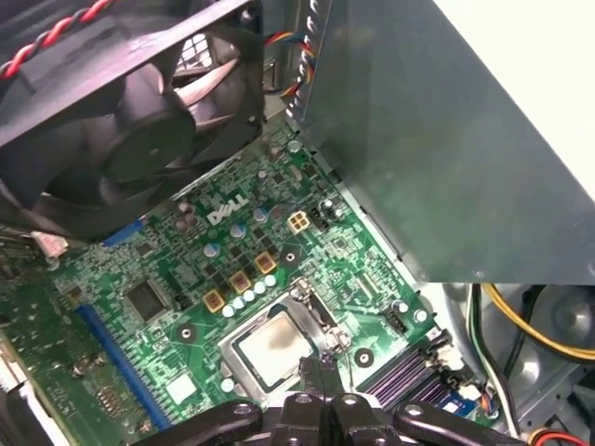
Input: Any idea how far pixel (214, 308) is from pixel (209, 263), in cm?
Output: 2.7 centimeters
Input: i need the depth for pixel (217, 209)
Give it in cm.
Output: 22.6 centimeters
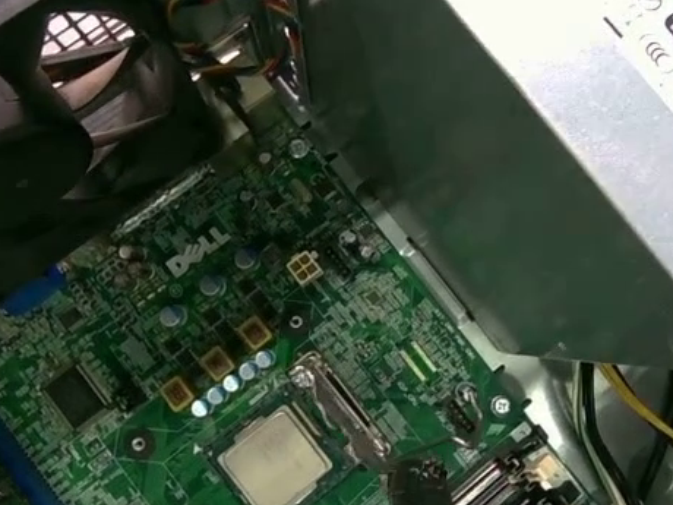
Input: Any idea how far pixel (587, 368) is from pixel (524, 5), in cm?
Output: 15.9 centimeters
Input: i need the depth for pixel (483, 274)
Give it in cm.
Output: 18.5 centimeters
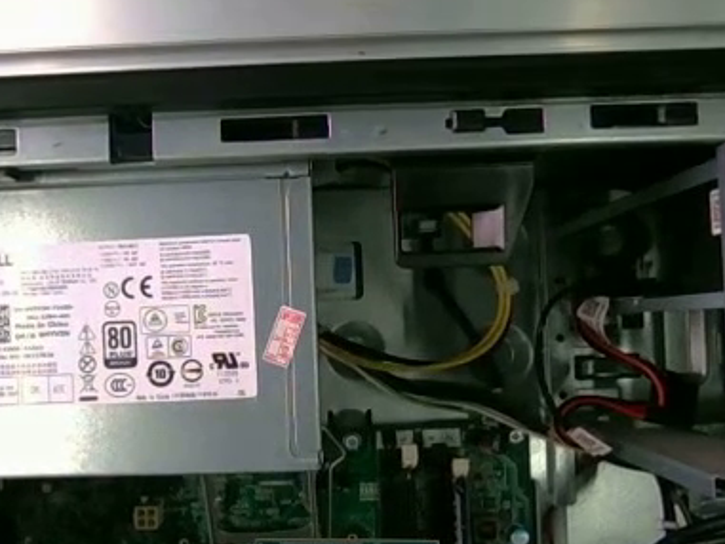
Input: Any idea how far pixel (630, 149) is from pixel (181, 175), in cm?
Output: 11.5 centimeters
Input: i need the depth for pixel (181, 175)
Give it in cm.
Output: 19.6 centimeters
